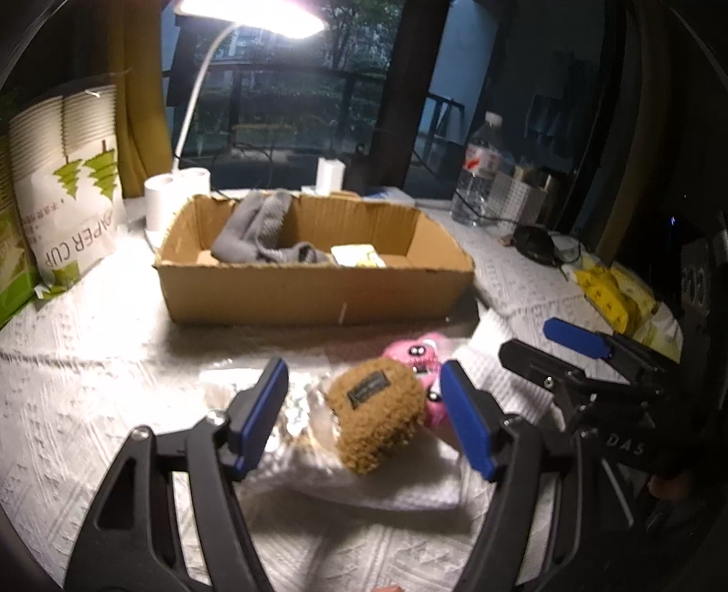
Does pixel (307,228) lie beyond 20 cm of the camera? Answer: Yes.
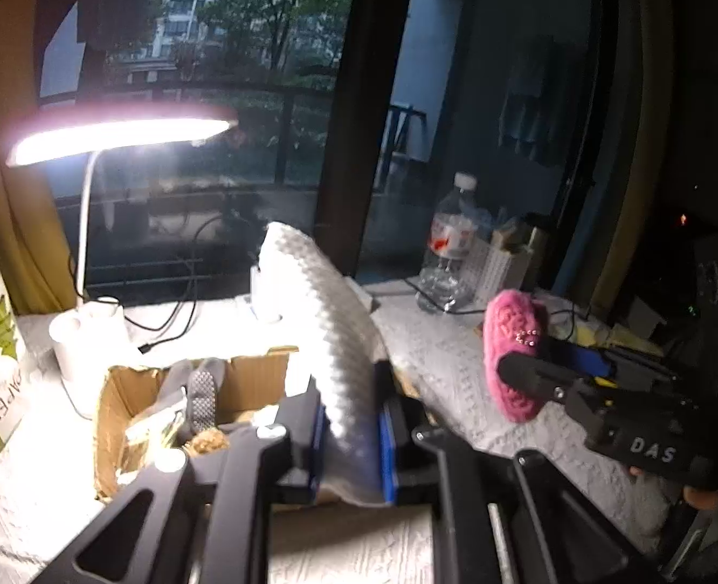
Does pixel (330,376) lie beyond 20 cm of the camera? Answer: No.
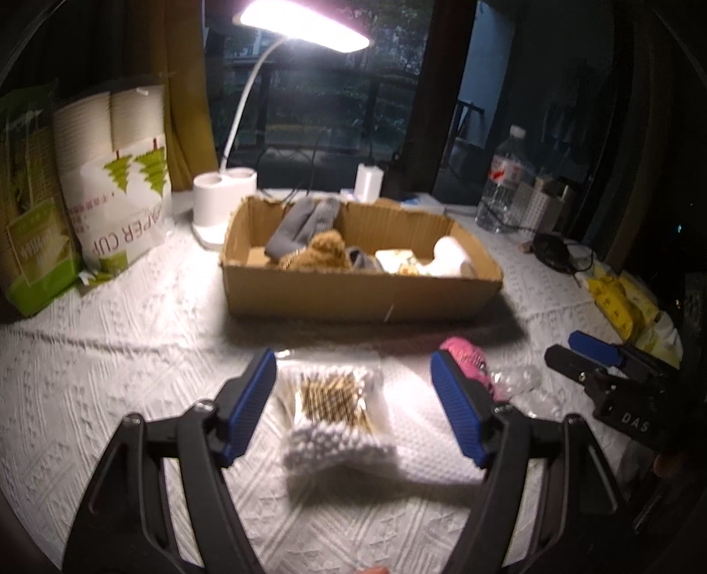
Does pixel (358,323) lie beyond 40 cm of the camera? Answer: No.
